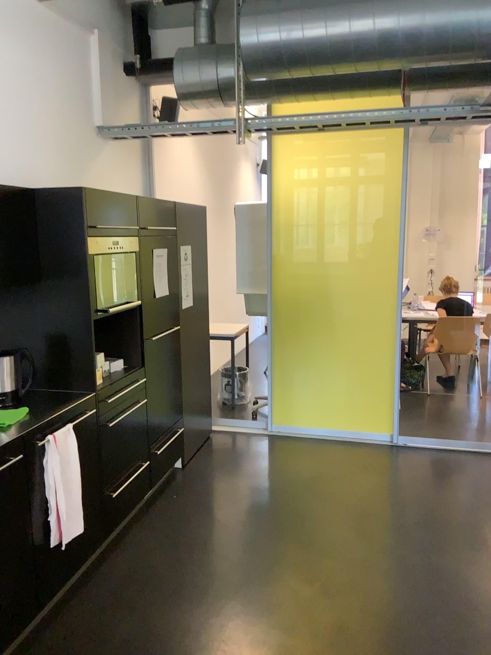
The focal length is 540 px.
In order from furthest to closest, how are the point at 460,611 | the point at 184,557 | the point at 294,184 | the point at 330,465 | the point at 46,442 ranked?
the point at 294,184
the point at 330,465
the point at 184,557
the point at 460,611
the point at 46,442

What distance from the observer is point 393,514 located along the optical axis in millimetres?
3197

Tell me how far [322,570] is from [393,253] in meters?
2.40

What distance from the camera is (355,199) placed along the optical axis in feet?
13.6

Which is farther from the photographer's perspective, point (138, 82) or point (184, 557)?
point (138, 82)

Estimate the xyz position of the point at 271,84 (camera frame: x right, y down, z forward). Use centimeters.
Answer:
(17, -154, 354)

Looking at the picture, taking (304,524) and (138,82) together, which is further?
(138,82)

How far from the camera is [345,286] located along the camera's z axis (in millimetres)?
4270

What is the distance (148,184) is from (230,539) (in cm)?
288

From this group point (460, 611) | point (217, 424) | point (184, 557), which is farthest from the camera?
point (217, 424)

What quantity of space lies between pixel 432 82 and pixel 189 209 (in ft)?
5.77

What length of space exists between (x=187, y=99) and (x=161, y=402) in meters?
2.11

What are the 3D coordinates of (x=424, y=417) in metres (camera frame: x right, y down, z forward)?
(1.62, 0.87, 4.89)

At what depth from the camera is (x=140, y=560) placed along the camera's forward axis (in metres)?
2.77

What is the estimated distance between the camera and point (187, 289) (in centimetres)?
383

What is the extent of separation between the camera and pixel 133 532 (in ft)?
9.99

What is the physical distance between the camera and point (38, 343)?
8.87 ft

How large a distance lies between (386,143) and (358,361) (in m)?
1.67

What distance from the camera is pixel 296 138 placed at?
13.6ft

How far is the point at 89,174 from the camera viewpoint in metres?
3.66

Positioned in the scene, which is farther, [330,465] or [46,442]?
[330,465]

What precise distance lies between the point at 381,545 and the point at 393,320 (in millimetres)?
1849

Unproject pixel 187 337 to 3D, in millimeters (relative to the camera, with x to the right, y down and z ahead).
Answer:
(-410, 124, 3855)
